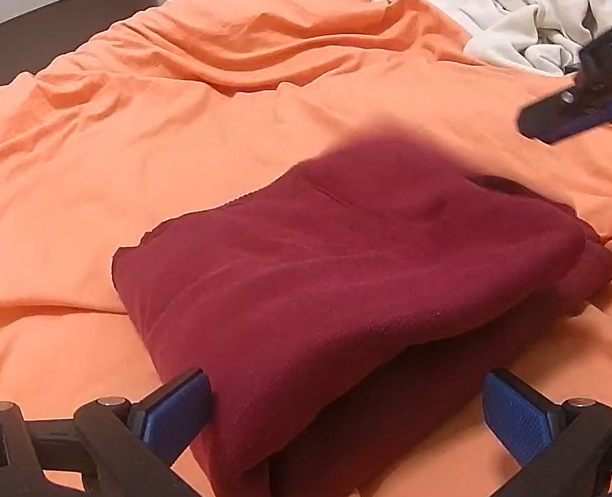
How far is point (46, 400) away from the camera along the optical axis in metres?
0.28

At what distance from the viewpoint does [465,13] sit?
763 mm

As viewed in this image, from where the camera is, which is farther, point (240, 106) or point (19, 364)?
point (240, 106)

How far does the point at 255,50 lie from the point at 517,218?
0.70 m

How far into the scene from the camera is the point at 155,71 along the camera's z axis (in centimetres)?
78.9

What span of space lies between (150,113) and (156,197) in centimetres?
27.1

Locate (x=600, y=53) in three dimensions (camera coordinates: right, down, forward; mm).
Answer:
(121, -83, 177)

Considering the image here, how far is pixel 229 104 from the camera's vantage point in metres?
0.68

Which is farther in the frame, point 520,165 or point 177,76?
point 177,76

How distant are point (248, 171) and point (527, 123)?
0.32m

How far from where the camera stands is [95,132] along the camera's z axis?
27.63 inches

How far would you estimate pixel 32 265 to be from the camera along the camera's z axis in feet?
1.37

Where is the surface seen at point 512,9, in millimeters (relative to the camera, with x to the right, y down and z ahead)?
(325, -387, 712)

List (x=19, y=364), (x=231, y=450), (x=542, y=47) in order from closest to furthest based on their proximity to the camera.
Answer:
(x=231, y=450) → (x=19, y=364) → (x=542, y=47)

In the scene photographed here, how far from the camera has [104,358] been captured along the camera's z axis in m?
0.30

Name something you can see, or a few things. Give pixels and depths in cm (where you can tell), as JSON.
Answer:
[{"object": "bed", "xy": [1, 207], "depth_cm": 53.2}, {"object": "folded shirt", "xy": [363, 275]}]

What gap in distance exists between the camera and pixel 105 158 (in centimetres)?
60.2

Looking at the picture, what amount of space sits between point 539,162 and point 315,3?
0.57m
